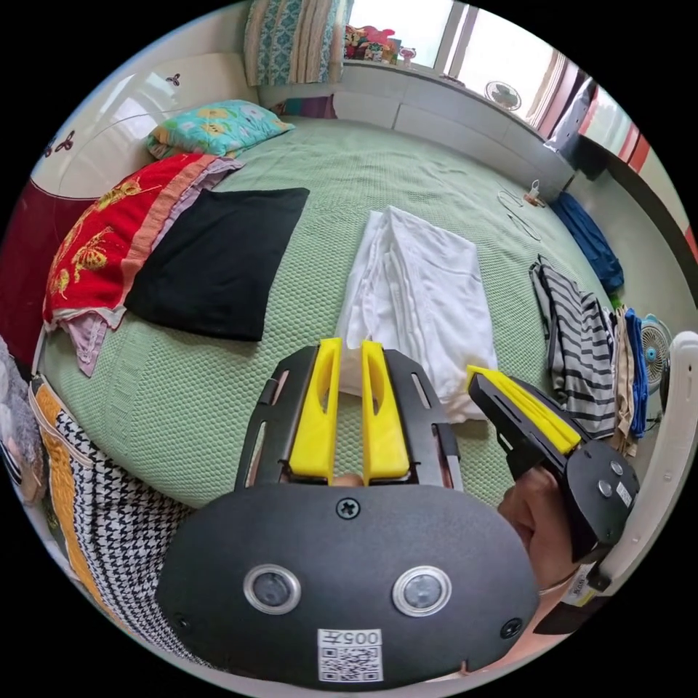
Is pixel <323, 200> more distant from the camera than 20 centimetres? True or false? true
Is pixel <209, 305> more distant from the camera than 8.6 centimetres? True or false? true
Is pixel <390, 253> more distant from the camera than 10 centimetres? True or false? true
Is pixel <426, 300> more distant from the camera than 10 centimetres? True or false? true
